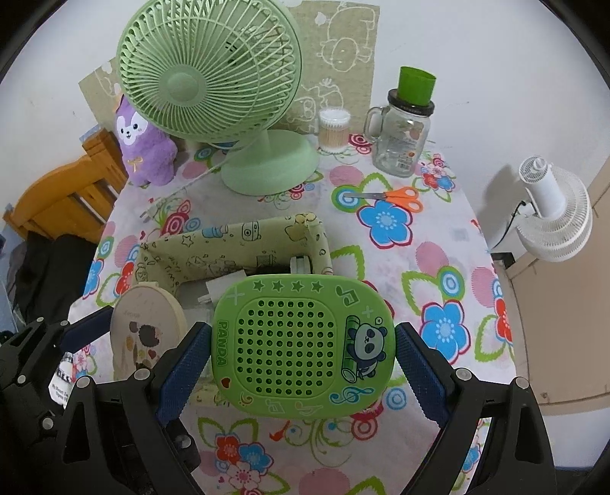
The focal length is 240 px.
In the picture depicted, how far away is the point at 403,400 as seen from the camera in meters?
0.211

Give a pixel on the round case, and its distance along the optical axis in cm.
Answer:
(147,335), 12.5 cm

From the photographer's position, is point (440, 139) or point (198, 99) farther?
point (440, 139)

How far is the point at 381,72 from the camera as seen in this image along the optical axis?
1.004 ft

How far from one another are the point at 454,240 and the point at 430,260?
0.064 meters

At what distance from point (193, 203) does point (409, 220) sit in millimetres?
348

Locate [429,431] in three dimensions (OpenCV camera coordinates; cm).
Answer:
(14.5, 19.8, 18.8)

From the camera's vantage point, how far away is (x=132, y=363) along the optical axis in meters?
0.120

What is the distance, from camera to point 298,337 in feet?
0.348

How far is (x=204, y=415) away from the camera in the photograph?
21.2 cm

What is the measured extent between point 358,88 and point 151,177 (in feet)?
1.406

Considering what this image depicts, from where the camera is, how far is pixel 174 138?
40.7 centimetres

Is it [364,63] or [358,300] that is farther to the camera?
[364,63]

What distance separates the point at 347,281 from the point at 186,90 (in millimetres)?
218

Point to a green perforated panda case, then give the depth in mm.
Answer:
[303, 343], 105 mm

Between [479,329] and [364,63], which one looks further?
[364,63]

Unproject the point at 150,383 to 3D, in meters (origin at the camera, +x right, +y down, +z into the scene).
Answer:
(-0.054, 0.043, 0.062)

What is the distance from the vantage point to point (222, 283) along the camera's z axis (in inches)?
9.37

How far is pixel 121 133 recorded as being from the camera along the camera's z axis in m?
0.291
